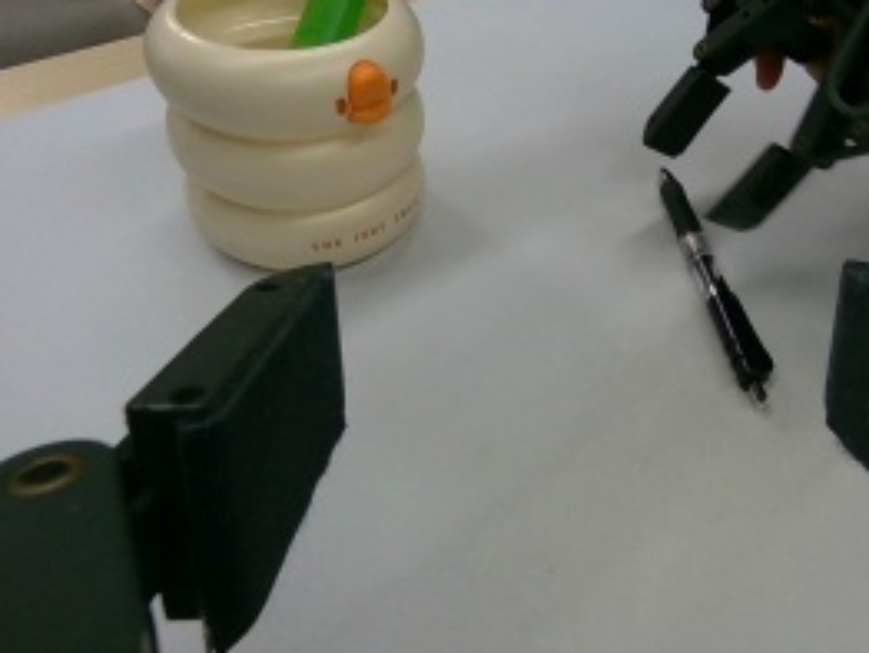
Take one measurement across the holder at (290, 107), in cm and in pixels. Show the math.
True span ≈ 9.5 cm
Edges: (167, 117), (422, 117)
Span in the image = 422 - 167 = 255 px
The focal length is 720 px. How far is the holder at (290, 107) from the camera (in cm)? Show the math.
Distance = focal length · true span / span in the image = 720 · 9.5 / 255 = 26.8 cm
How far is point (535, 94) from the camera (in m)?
0.436
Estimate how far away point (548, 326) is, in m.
0.295
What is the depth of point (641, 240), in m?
0.341
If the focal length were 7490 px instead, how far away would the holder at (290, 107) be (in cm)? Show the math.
Distance = focal length · true span / span in the image = 7490 · 9.5 / 255 = 279.0 cm
